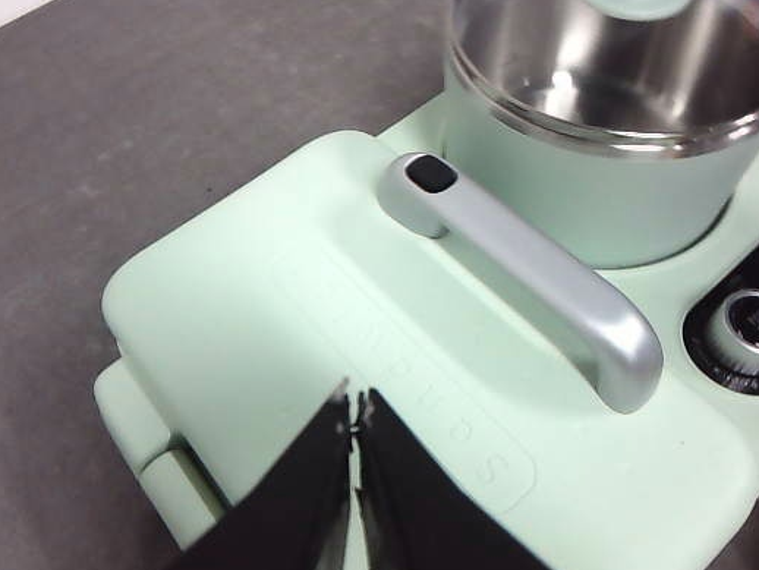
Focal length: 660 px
Prompt: To approach the grey cover handle from its side facing toward the gripper, should you come in from the left or right, in the camera's view? Answer in JSON.
Response: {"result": "left"}

Prompt: Once the photo is flipped top to bottom, which side of the frame holds the grey cover handle, left or right? Answer in JSON.
Response: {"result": "right"}

